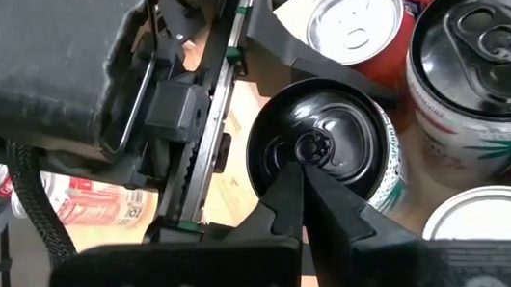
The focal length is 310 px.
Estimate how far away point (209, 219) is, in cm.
34.9
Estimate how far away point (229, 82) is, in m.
0.15
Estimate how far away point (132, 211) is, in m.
0.37
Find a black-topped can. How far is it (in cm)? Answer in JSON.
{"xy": [322, 126], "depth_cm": 12.3}
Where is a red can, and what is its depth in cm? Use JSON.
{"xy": [361, 21], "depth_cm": 16.0}
